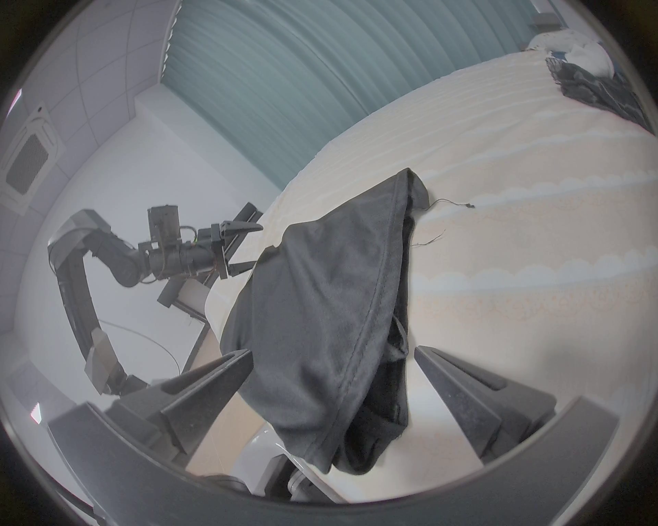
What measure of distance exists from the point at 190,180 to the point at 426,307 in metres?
2.795

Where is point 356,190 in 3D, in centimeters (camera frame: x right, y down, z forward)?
(4.9, -12.7, 29.4)

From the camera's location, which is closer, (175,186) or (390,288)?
(390,288)

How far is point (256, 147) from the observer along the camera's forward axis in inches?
74.00

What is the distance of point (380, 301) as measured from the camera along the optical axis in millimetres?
117

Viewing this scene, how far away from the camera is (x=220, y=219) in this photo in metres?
2.116

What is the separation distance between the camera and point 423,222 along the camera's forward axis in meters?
0.154

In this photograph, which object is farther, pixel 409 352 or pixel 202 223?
pixel 202 223

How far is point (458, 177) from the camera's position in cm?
14.9

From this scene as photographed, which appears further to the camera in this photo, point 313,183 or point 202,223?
point 202,223

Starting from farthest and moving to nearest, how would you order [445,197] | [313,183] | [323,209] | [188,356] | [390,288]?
[188,356] > [313,183] > [323,209] > [445,197] > [390,288]

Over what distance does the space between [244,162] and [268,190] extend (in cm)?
51.7

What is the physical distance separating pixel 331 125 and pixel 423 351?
1873 millimetres

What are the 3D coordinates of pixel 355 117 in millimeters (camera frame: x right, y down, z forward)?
(232, -1266, 1271)

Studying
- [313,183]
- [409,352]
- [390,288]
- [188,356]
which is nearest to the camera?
[409,352]

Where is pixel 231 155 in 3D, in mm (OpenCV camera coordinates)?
(-1281, -1418, 1947)

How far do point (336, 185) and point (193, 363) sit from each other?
9.175 feet

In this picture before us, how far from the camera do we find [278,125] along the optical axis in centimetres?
155.4

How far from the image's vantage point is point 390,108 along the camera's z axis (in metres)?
0.686

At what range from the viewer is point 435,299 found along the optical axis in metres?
0.108

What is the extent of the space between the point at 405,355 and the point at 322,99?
185.5 centimetres

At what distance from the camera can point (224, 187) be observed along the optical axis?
2.052 m

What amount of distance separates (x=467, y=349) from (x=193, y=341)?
281.8 centimetres
